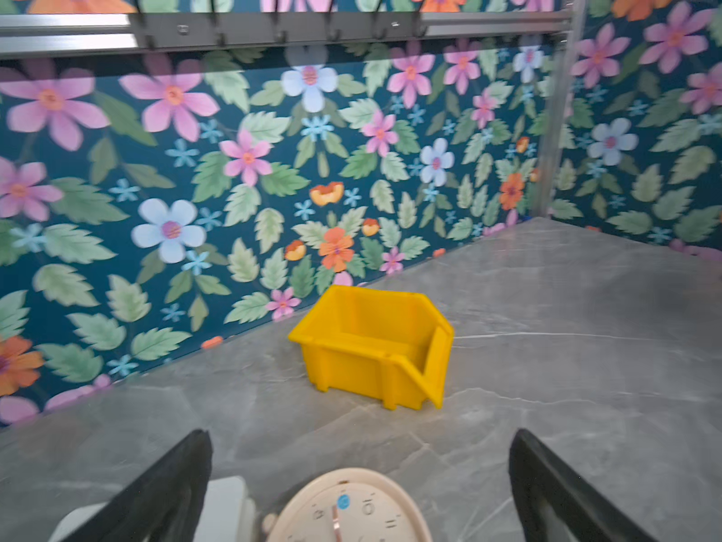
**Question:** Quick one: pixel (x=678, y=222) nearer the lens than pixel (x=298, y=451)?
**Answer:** no

